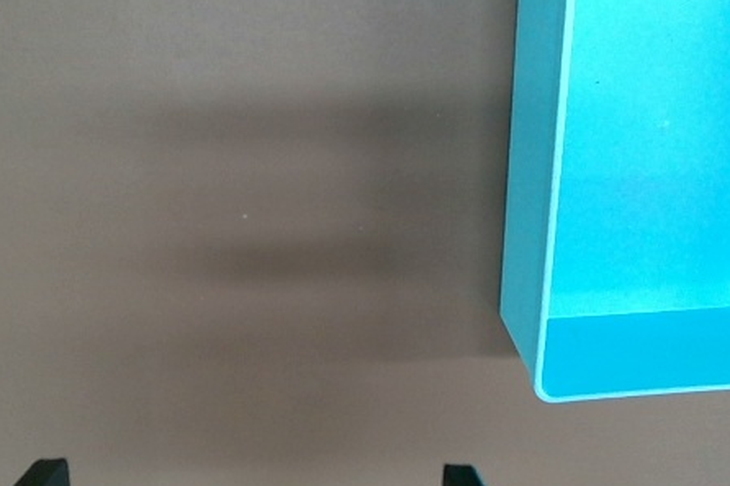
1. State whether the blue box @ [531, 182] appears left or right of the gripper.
Right.
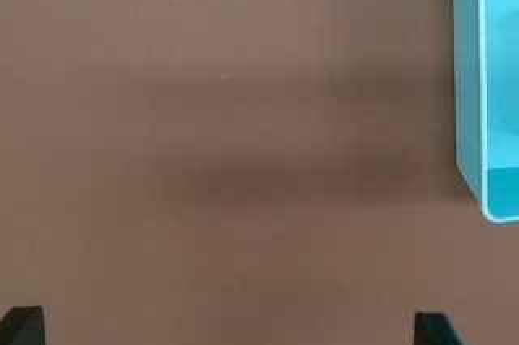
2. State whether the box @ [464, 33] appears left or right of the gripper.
Right.
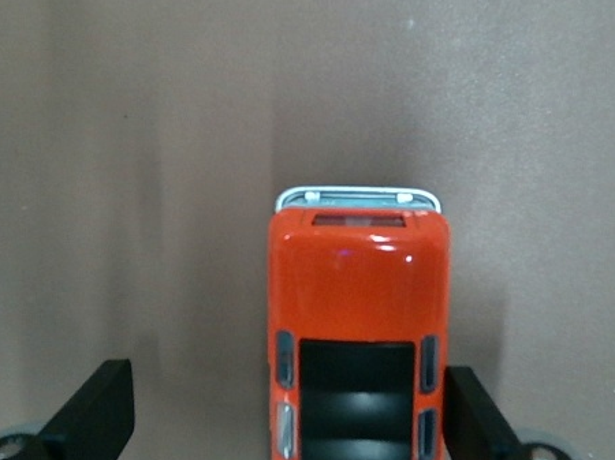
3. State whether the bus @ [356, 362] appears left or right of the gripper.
Right.
